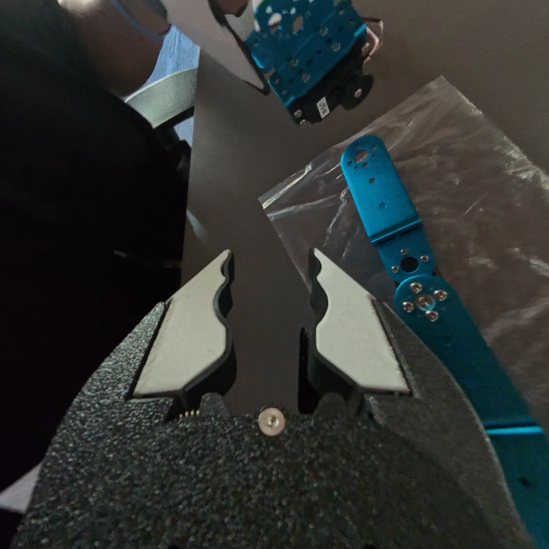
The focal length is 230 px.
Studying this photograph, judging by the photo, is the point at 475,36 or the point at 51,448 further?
the point at 475,36

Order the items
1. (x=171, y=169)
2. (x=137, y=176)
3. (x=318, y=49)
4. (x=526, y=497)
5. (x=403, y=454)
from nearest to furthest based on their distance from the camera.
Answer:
(x=403, y=454), (x=526, y=497), (x=318, y=49), (x=137, y=176), (x=171, y=169)

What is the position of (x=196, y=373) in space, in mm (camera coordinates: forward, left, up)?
(66, 22, -28)

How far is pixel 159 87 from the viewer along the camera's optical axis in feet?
1.41

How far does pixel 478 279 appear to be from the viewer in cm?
15.7

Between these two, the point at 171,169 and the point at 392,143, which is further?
the point at 171,169

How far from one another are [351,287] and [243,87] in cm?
25.2

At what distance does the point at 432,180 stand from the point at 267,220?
0.13 m

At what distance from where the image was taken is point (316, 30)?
0.13 m

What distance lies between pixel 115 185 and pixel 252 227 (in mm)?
187

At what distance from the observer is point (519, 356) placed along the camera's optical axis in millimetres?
145

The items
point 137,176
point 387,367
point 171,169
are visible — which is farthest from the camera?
point 171,169

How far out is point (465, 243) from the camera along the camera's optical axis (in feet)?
0.53

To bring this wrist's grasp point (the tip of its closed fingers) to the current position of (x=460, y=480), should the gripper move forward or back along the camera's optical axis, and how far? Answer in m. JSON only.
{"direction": "back", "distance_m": 0.106}

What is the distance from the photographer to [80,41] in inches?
10.73

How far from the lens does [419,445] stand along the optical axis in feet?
0.17

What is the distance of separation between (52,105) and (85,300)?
191mm

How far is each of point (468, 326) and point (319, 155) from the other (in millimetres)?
169

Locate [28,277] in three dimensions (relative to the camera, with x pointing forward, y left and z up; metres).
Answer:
(0.198, 0.211, -0.003)

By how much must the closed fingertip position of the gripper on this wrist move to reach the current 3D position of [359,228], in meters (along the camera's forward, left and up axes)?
(0.033, -0.069, 0.022)

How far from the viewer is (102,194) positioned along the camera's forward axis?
0.841 ft

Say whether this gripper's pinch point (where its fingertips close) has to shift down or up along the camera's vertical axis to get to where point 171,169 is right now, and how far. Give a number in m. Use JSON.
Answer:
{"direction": "up", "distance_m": 0.150}

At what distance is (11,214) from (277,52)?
0.24 meters

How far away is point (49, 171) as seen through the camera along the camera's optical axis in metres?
0.21

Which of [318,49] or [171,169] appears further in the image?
[171,169]

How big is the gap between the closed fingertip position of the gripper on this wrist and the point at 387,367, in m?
0.10

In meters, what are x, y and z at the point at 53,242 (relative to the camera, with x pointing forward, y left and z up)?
(0.215, 0.206, 0.030)
